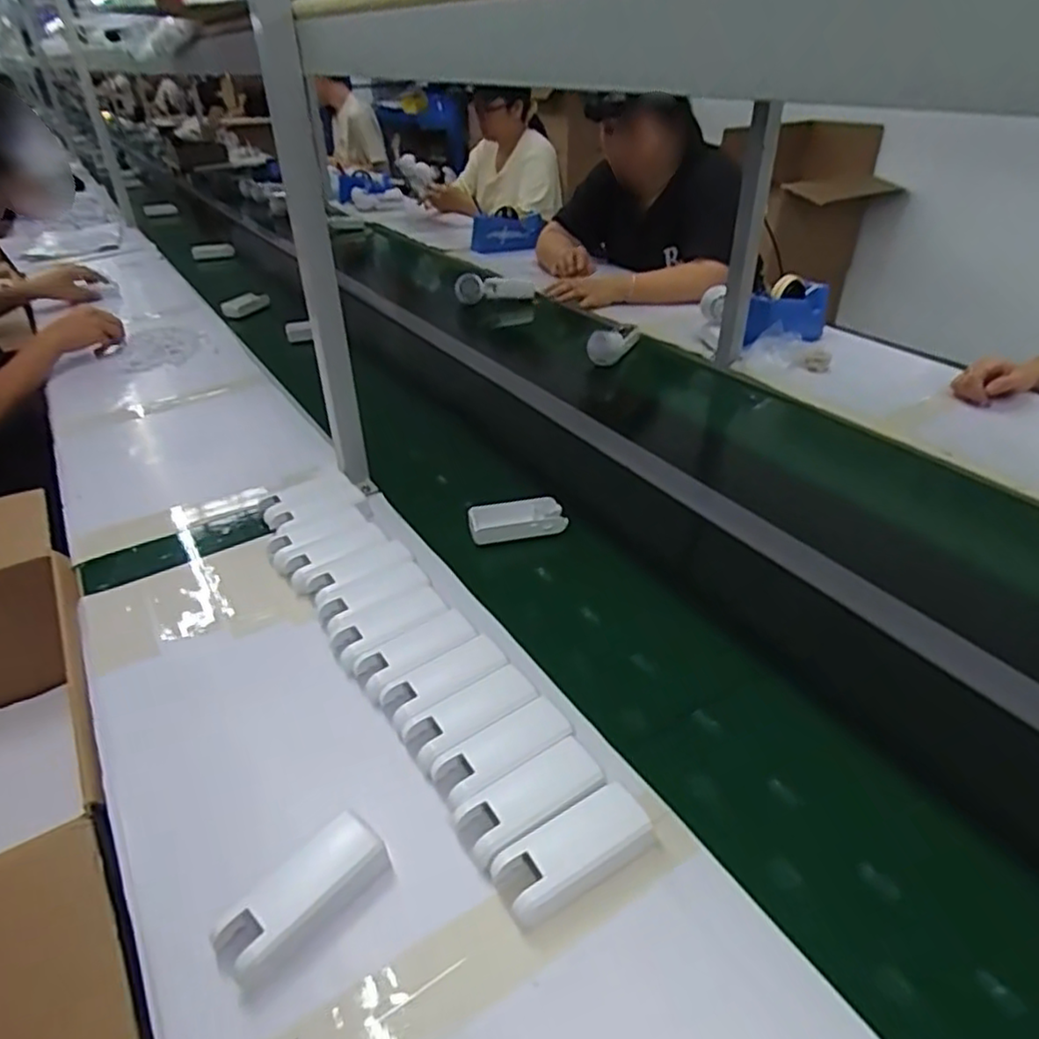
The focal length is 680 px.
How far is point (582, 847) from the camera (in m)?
0.440
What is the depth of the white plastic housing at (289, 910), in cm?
44.1
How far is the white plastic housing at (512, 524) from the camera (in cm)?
79.3
